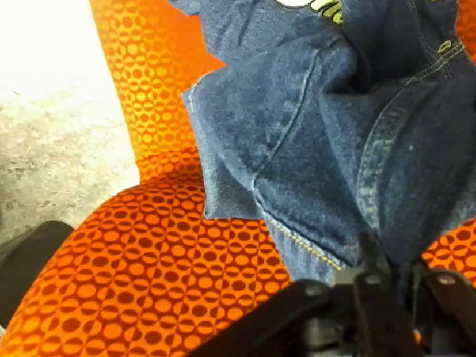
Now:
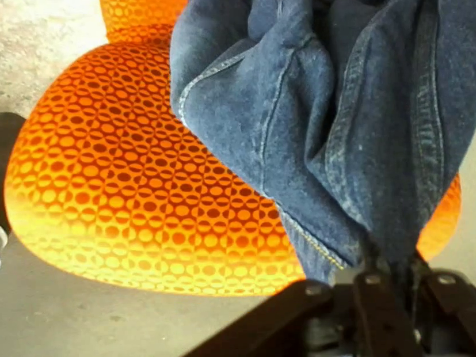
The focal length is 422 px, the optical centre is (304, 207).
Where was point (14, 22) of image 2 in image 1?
[60, 134]
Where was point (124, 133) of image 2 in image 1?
[133, 338]
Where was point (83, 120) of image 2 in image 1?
[79, 323]
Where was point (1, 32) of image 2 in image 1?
[47, 144]
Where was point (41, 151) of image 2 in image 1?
out of view
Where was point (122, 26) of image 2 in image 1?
[151, 153]
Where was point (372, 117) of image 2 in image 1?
moved
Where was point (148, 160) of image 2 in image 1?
out of view
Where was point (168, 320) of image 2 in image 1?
out of view
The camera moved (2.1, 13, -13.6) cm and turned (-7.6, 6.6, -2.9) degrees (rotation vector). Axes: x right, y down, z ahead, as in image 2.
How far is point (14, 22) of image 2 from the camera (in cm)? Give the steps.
Match in image 1: (60, 134)
Lens distortion: small
Corrected for the turn = (60, 134) rotated by (7.6, -6.6, 2.9) degrees = (-14, 51)
Shift in y = 51 - 22 = 29 px
Pixels from centre = 51 - 207 = -156 px
Depth = (focal length * move down - pixels from centre * move ahead) / shift = (422 * 13 - (-156) * (-13.6)) / 29 = (5486 - 2121.6) / 29 = 3364.4 / 29 = 116.0 cm
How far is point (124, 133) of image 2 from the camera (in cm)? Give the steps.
Match in image 1: (133, 338)
Lens distortion: small
Corrected for the turn = (133, 338) rotated by (7.6, -6.6, 2.9) degrees = (75, 274)
Shift in y = 274 - 133 = 141 px
Pixels from centre = 274 - 207 = 67 px
Depth = (focal length * move down - pixels from centre * move ahead) / shift = (422 * 13 - 67 * (-13.6)) / 141 = (5486 - (-911.2)) / 141 = 6397.2 / 141 = 45.4 cm
